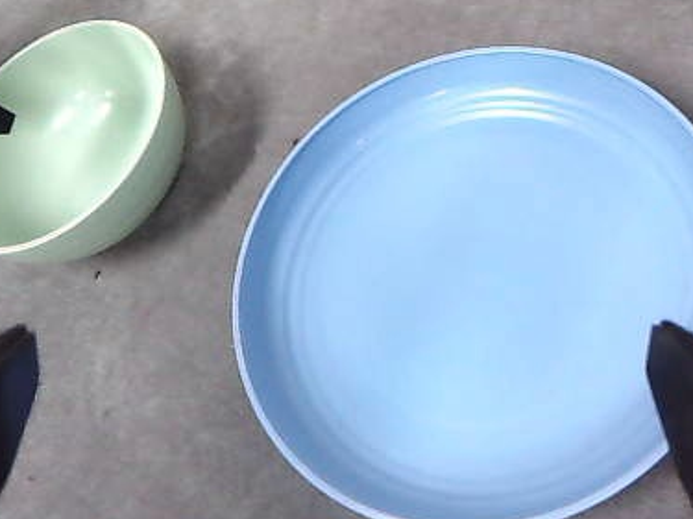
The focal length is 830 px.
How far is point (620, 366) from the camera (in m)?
0.299
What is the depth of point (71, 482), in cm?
36.6
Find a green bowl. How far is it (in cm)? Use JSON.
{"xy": [50, 191], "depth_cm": 46.4}
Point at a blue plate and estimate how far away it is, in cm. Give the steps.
Pixel: (468, 250)
Edge pixels: (347, 507), (622, 73)
Span in the image = √((622 − 347)² + (507 − 73)²) = 514 px
Physical span ≈ 19.6 cm
Distance = focal length × physical span ÷ span in the image = 830 × 19.6 ÷ 514 = 31.6 cm
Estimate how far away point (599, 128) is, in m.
0.343
